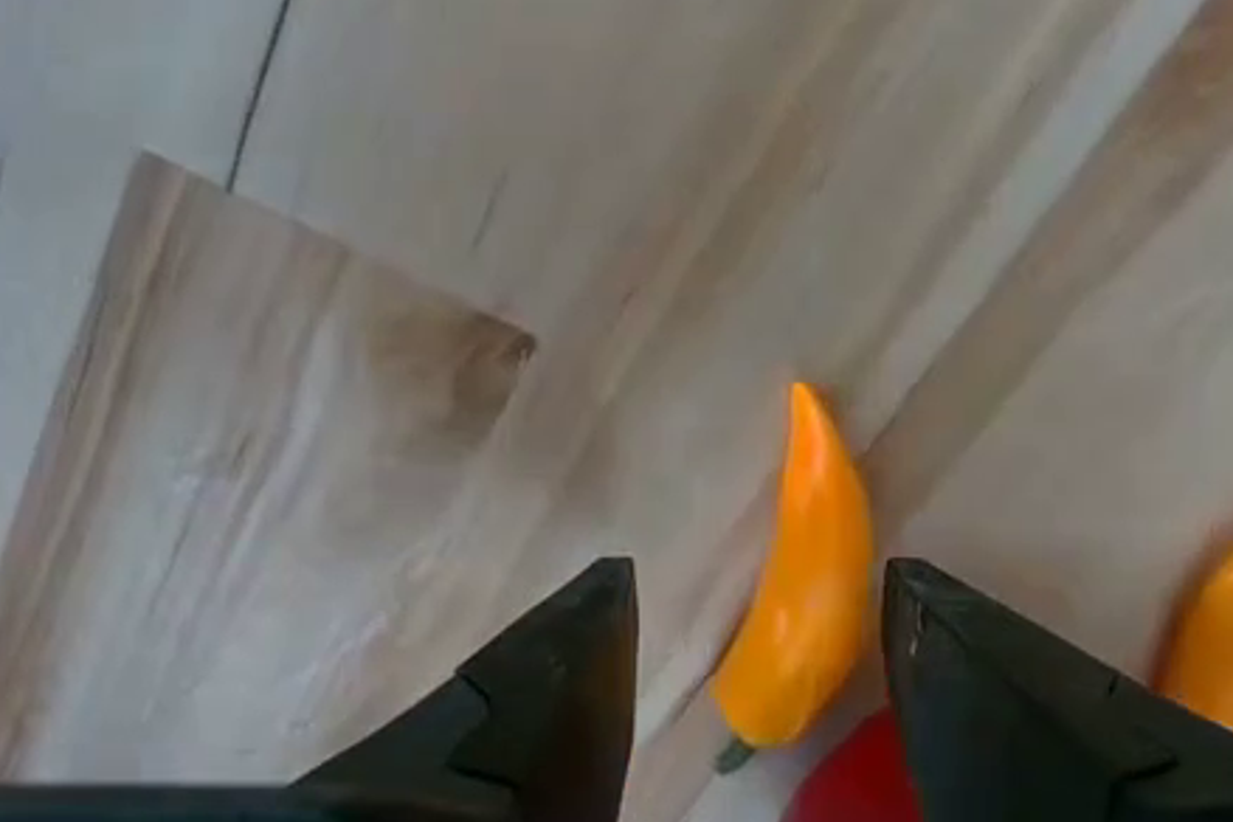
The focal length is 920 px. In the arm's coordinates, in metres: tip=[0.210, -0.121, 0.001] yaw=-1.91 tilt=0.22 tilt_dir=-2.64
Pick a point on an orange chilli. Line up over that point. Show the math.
Orange chilli: pixel (800, 581)
Where the gripper would land: (746, 540)
Error right in the picture ≈ 0.006 m
Error up in the picture ≈ -0.003 m
Picture right, in the arm's axes = (cos(yaw), sin(yaw)) = (cos(-1.91), sin(-1.91)) = (-0.333, -0.943)
Picture up, in the arm's axes = (-sin(yaw), cos(yaw)) = (0.943, -0.333)
Move = error right × picture right + error up × picture up = 0.006 × (-0.333, -0.943) + (-0.003) × (0.943, -0.333) = (-0.005, -0.005) m
Goal = tip + move = (0.210, -0.121) + (-0.005, -0.005) = (0.205, -0.126) m
Distance to move = √((-0.005)² + (-0.005)²) = 0.007 m
Lined up before the move (within 0.02 m)? 0.007 < 0.02, so yes
